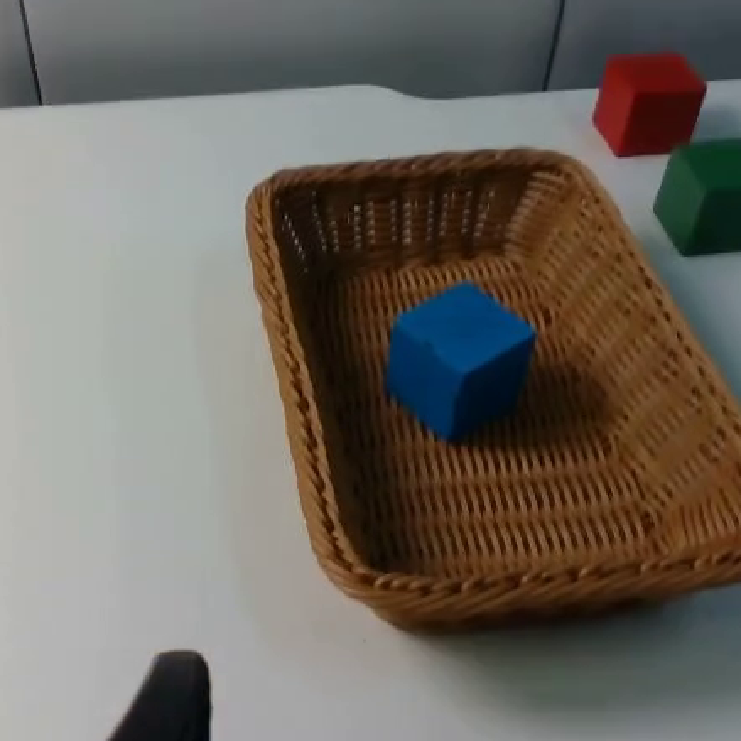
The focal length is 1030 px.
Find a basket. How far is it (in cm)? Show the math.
Pixel: (616, 493)
Edges: (286, 417), (697, 345)
Size in the image = √((697 − 286)² + (417 − 345)²) = 417 px
Actual size ≈ 19.7 cm
Depth = focal length × actual size ÷ size in the image = 1030 × 19.7 ÷ 417 = 48.7 cm
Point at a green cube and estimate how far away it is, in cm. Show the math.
Pixel: (713, 189)
Edges: (710, 142), (710, 252)
Size in the image = 252 − 142 = 110 px
Actual size ≈ 6.6 cm
Depth = focal length × actual size ÷ size in the image = 1030 × 6.6 ÷ 110 = 61.8 cm
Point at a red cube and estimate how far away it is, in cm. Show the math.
Pixel: (650, 100)
Edges: (646, 54), (653, 153)
Size in the image = √((653 − 646)² + (153 − 54)²) = 99 px
Actual size ≈ 6.7 cm
Depth = focal length × actual size ÷ size in the image = 1030 × 6.7 ÷ 99 = 69.7 cm
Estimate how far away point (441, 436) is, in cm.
52.8
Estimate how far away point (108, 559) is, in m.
0.498
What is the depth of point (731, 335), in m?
0.593
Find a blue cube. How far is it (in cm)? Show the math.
Pixel: (458, 346)
Edges: (418, 416), (497, 303)
Size in the image = √((497 − 418)² + (416 − 303)²) = 138 px
Actual size ≈ 6.9 cm
Depth = focal length × actual size ÷ size in the image = 1030 × 6.9 ÷ 138 = 51.5 cm
